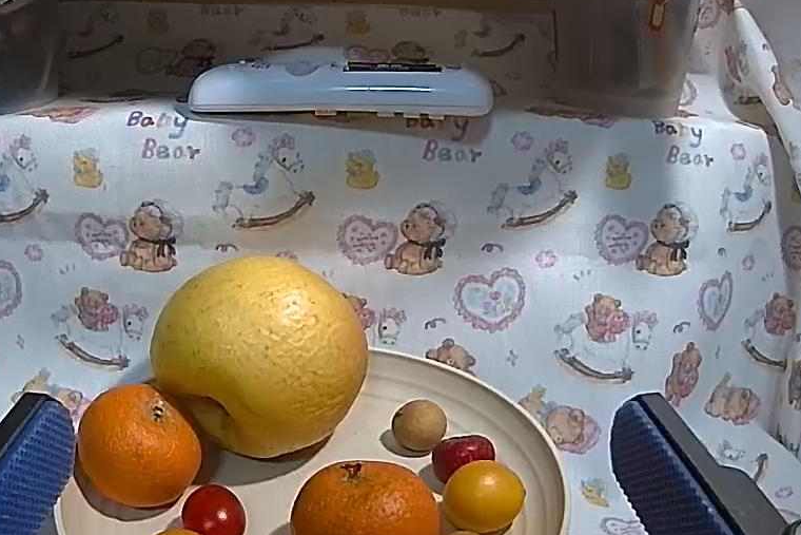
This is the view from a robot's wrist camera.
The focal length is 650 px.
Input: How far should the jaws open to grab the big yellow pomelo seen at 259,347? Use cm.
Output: ~8.3cm
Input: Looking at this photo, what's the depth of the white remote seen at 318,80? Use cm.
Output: ~28.7cm
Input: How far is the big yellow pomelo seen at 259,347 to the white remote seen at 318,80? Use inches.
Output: ~4.8in
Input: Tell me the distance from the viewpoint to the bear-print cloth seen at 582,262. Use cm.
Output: ~31.4cm
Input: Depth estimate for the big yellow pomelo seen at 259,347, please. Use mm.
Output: ~232mm
